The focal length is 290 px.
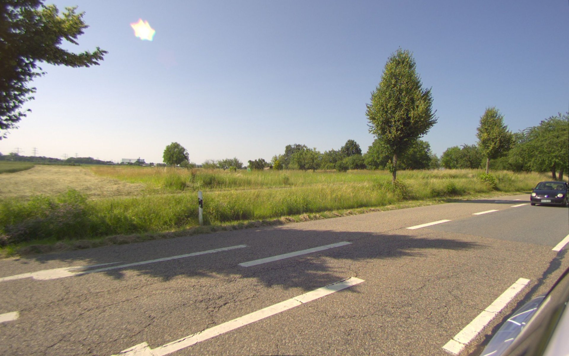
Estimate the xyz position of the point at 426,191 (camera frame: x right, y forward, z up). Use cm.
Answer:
(1086, 2190, -118)

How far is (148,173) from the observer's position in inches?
823

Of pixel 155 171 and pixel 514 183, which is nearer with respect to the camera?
pixel 155 171

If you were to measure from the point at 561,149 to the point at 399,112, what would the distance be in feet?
147

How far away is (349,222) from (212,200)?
16.5 feet

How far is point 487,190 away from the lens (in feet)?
97.8

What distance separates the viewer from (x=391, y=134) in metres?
18.8

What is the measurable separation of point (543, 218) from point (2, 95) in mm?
18307

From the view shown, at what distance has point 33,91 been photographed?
8.46 m

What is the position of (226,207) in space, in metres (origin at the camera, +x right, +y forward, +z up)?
(-2.06, 11.11, -1.20)

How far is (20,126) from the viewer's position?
782 centimetres

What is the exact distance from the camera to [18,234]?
266 inches

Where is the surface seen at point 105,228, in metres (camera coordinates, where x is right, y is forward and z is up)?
(-4.68, 7.84, -1.39)

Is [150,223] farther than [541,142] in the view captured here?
No

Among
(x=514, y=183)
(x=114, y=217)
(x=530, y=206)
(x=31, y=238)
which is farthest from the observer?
(x=514, y=183)

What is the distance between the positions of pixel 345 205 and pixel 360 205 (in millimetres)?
1255

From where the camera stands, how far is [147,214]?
9419 millimetres

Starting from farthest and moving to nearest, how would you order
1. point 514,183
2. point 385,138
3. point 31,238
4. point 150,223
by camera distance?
point 514,183 → point 385,138 → point 150,223 → point 31,238

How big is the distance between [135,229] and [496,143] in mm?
34851

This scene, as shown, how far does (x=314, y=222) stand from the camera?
10052mm

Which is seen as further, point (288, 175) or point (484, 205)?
point (288, 175)

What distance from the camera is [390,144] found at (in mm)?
20028

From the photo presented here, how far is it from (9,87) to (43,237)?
11.7 feet
